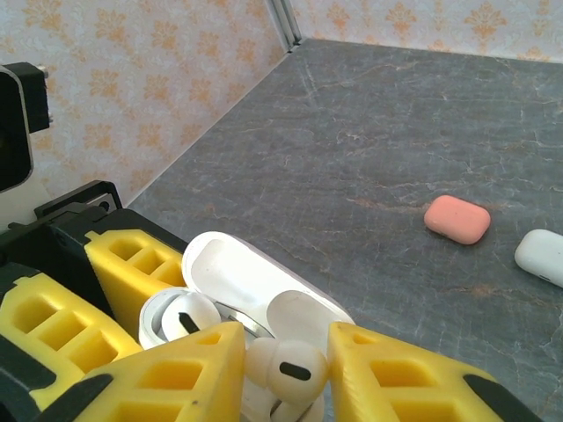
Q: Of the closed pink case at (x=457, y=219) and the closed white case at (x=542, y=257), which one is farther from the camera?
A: the closed pink case
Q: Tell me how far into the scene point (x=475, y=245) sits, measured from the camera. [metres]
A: 0.351m
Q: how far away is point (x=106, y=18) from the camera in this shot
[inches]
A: 22.4in
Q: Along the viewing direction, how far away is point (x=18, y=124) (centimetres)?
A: 10.6cm
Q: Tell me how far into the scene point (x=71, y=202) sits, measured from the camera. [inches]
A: 6.0in
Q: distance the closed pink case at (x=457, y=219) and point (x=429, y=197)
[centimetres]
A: 5.7cm
